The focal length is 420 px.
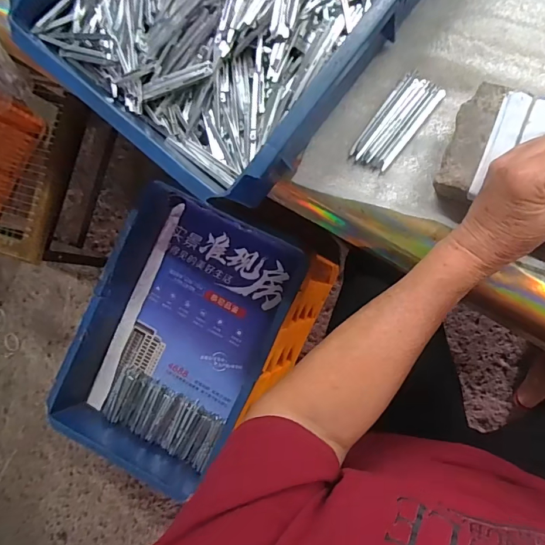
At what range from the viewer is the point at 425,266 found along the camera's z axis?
30.4 centimetres

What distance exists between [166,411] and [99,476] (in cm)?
44.7

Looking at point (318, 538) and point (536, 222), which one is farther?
point (536, 222)

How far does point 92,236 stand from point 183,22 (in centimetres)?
72.9

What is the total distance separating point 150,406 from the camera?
0.705 metres

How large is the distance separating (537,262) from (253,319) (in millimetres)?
449

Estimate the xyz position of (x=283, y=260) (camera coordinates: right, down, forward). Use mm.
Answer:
(23, -17, 682)

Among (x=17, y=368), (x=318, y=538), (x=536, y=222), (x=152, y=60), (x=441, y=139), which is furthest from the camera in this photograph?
(x=17, y=368)

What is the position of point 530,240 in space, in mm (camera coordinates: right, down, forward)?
(180, -22, 270)

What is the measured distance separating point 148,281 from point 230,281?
0.139 m

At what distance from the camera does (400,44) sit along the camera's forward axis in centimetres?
38.1

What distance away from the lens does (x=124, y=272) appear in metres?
0.700

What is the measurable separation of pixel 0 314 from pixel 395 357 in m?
1.087

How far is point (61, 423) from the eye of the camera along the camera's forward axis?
68.1 centimetres

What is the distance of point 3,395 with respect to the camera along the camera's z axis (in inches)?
41.51

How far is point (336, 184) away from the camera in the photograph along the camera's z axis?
39.1cm

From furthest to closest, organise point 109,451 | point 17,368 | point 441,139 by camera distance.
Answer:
point 17,368 → point 109,451 → point 441,139

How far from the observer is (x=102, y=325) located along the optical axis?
709mm

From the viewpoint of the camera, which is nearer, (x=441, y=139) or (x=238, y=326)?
(x=441, y=139)

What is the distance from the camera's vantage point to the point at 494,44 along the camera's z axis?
349 millimetres

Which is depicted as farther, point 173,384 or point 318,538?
point 173,384

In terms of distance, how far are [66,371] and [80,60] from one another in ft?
1.506

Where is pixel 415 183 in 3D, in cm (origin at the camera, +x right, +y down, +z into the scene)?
(13.3, -8.0, 37.1)
